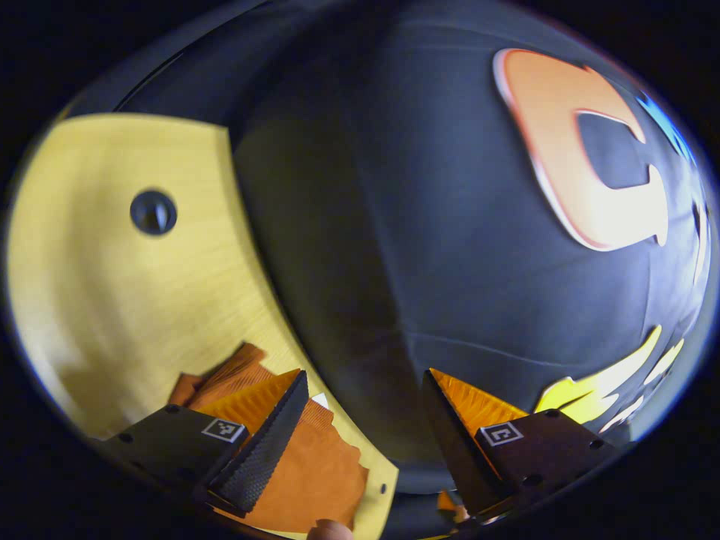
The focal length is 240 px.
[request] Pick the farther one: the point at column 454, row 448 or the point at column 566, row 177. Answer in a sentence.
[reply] Between the point at column 454, row 448 and the point at column 566, row 177, the object deeper in the scene is the point at column 566, row 177.
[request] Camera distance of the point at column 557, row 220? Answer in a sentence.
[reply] The distance from the camera to the point at column 557, row 220 is 145 millimeters.
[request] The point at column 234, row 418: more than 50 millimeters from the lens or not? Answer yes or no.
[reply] yes
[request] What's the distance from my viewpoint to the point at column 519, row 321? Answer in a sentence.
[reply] From where the picture was taken, the point at column 519, row 321 is about 183 millimeters away.
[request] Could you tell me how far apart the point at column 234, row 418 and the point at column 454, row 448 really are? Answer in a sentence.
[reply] distance from the point at column 234, row 418 to the point at column 454, row 448 is roughly 90 millimeters
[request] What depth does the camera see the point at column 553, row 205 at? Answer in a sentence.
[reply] In this image, the depth of the point at column 553, row 205 is roughly 142 millimeters.
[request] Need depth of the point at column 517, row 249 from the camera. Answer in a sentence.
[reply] Judging by eye, the point at column 517, row 249 is 164 millimeters from the camera.
